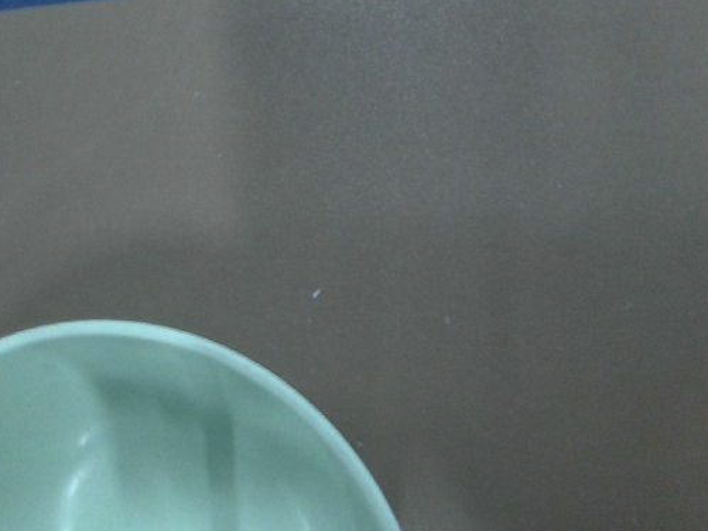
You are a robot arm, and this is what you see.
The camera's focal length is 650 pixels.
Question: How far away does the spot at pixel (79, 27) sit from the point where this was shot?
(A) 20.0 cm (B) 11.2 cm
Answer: A

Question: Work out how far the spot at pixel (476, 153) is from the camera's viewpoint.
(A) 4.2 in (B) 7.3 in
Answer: B

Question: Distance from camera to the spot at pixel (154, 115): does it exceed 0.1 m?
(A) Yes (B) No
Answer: A

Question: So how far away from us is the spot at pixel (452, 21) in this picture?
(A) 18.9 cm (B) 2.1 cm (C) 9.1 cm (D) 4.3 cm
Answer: A

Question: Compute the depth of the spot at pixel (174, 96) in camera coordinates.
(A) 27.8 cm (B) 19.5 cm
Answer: B

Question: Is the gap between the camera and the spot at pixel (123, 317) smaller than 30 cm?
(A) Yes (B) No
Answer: A

